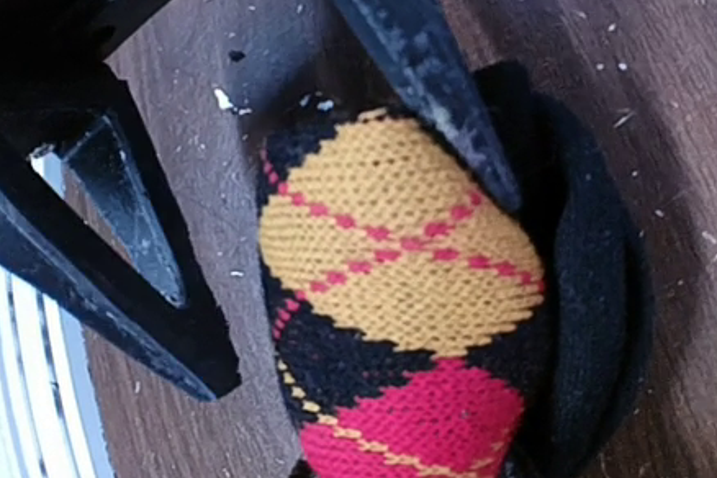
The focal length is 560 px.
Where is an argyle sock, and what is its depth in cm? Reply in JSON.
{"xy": [408, 313], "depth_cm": 6.7}
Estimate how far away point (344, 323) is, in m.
0.068
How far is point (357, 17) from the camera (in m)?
0.063
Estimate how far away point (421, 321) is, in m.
0.067
